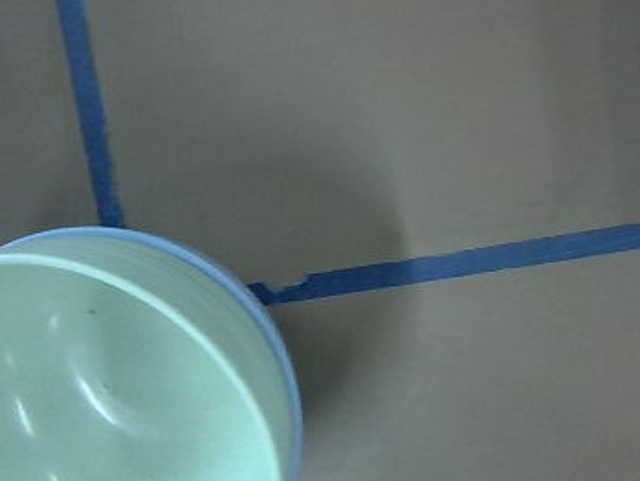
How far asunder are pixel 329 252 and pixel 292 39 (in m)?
0.08

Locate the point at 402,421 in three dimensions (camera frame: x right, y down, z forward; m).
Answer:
(0.032, 0.071, 0.336)

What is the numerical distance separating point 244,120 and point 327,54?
0.130 ft

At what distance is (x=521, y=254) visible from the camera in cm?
31.8

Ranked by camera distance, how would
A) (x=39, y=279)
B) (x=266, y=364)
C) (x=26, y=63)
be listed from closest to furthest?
(x=266, y=364) → (x=39, y=279) → (x=26, y=63)

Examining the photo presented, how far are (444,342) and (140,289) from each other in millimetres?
131

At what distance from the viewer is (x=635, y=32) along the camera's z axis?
298 mm

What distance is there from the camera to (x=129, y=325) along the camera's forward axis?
325 mm

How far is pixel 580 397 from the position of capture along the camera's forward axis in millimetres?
325

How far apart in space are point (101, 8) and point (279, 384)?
15.6 cm

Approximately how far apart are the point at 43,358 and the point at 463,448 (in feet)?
0.53

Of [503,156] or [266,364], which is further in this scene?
[503,156]

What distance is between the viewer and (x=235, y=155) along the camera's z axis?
32.6 centimetres

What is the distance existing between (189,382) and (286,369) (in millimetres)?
64

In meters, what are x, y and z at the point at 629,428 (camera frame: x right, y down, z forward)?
(0.120, 0.073, 0.325)

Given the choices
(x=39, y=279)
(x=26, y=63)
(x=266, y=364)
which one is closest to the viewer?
(x=266, y=364)

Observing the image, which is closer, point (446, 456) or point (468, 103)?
point (468, 103)

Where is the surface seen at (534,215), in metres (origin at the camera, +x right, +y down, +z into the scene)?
(0.080, -0.009, 0.315)

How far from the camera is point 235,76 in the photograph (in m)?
0.32

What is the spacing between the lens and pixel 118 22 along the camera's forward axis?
323mm

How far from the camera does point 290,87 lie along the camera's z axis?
0.32 meters

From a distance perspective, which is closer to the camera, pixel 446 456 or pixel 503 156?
pixel 503 156

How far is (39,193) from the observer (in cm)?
34.0
